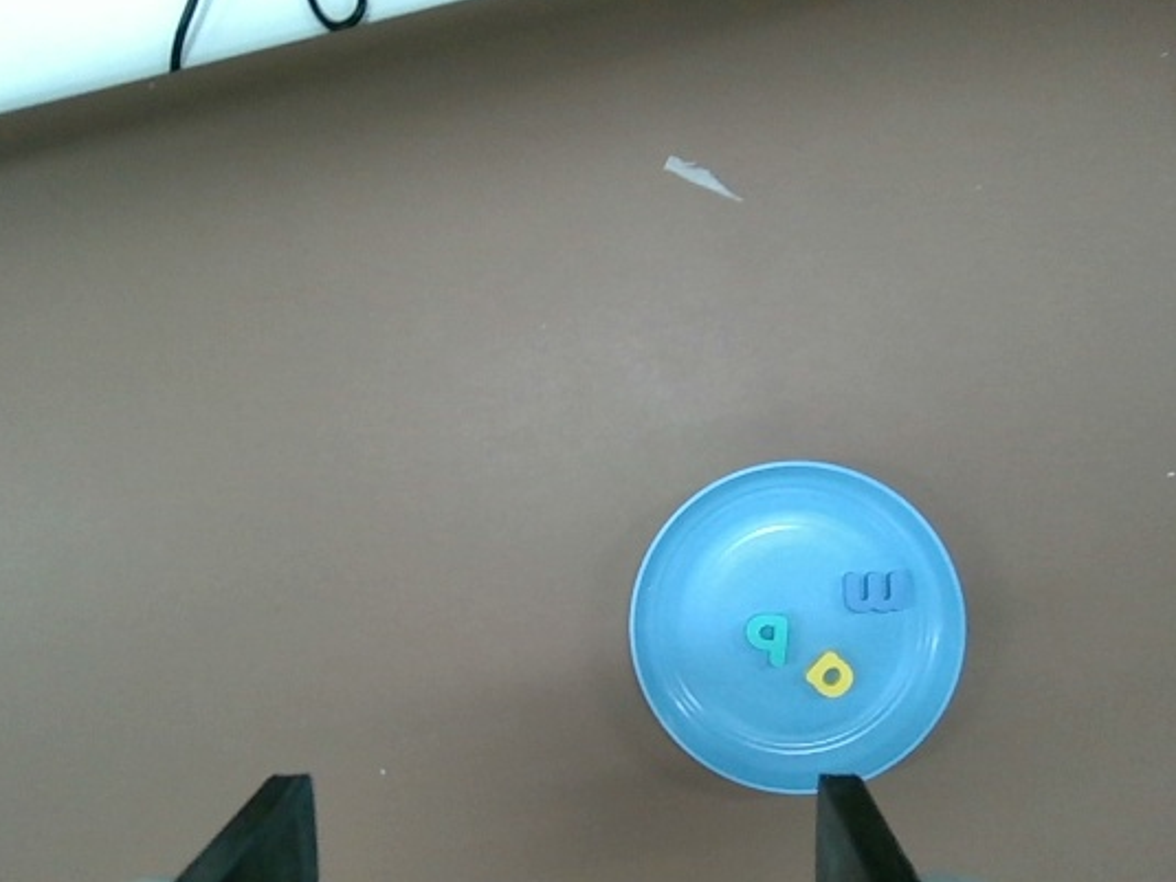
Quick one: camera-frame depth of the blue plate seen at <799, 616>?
Approximately 20.6 in.
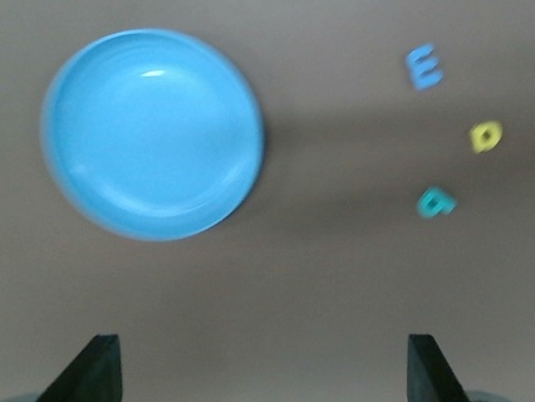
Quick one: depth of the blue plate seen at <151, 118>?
Approximately 18.2 in.
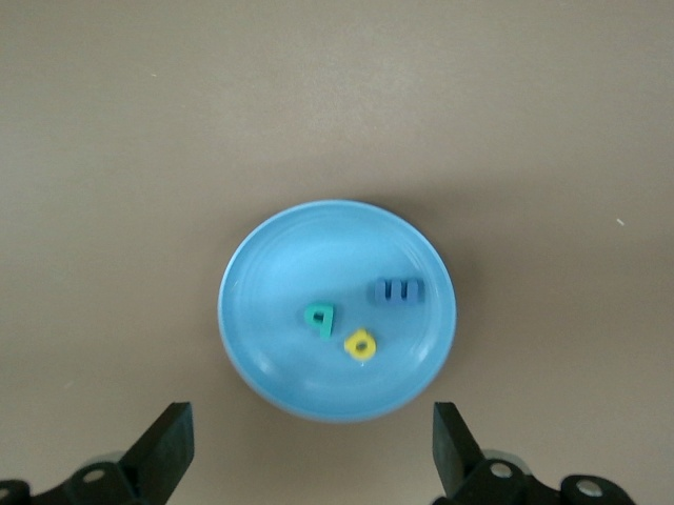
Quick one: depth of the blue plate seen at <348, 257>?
Approximately 13.7 in.
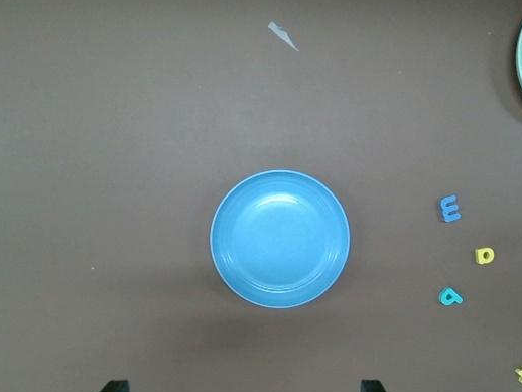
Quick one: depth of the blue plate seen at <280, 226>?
Approximately 22.5 in.
